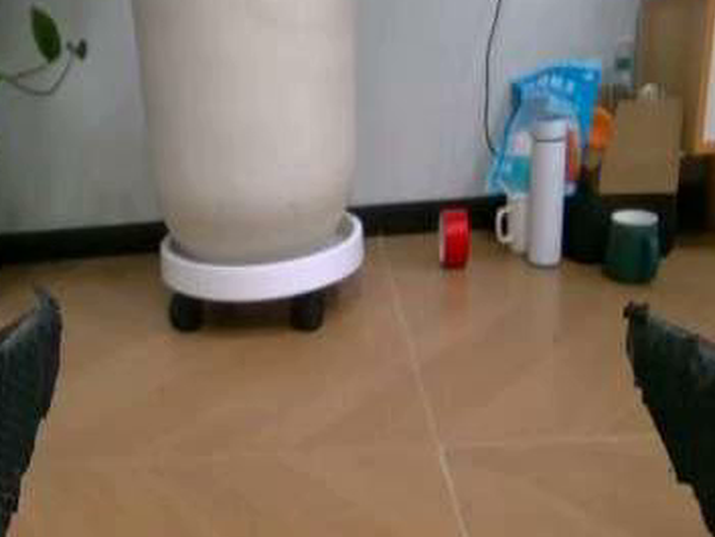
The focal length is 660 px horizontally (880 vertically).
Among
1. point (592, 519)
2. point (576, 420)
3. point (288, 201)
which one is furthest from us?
point (288, 201)

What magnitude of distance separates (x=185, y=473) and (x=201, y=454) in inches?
1.57

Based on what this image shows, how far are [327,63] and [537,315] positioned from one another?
501 mm

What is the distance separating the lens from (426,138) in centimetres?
163.8

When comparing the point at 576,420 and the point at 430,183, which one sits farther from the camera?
the point at 430,183

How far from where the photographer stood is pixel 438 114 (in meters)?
1.63

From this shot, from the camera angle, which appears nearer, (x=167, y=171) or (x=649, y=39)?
(x=167, y=171)

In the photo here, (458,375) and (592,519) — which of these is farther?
(458,375)

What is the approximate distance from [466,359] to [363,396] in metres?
0.19

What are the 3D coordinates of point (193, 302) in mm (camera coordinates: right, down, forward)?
(-308, 49, 1200)

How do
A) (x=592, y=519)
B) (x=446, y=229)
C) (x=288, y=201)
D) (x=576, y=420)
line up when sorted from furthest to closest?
(x=446, y=229) > (x=288, y=201) > (x=576, y=420) > (x=592, y=519)

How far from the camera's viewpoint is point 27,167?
1592 mm

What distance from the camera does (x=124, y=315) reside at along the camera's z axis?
1.29m

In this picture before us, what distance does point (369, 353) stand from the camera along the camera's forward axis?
1.09m

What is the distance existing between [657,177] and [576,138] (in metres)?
0.17

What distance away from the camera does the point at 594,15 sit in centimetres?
161.3

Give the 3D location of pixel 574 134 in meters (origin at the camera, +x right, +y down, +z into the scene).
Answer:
(0.452, -0.209, 1.456)

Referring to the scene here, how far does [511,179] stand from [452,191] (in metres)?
0.20

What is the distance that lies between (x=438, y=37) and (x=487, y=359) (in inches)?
28.91

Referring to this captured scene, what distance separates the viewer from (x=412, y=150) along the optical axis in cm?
164.1

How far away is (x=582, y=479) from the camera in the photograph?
797 mm

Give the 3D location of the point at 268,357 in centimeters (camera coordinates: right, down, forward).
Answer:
(-15.1, 11.4, 109.5)

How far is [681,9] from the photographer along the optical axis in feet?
4.62
